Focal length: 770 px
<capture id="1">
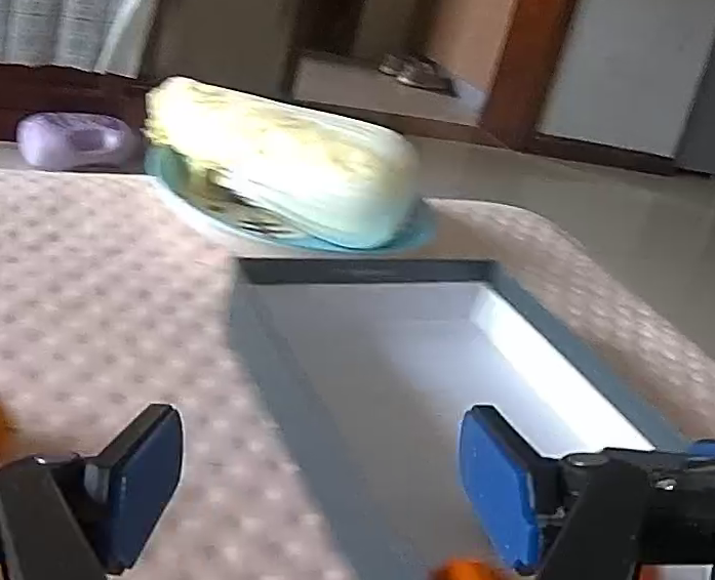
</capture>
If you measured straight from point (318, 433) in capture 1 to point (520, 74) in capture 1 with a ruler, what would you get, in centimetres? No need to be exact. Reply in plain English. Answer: Looks like 265cm.
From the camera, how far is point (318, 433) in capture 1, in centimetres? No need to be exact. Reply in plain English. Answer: The depth is 30cm.
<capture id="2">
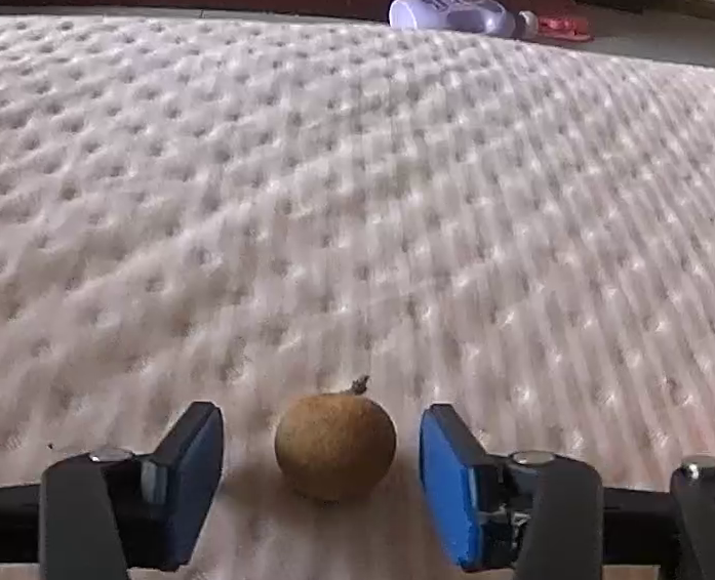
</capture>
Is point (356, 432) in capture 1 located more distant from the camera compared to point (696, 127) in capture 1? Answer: no
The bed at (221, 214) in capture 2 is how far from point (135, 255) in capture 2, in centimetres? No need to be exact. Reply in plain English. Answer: About 3cm apart.
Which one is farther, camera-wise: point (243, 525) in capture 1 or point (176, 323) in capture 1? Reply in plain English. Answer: Point (176, 323) in capture 1, by depth.
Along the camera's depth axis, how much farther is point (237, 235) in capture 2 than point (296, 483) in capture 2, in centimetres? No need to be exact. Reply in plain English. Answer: It's 7cm deeper.
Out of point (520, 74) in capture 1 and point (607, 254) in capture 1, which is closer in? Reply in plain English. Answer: Point (607, 254) in capture 1 is nearer the lens.
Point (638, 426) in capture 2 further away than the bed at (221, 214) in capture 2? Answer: no
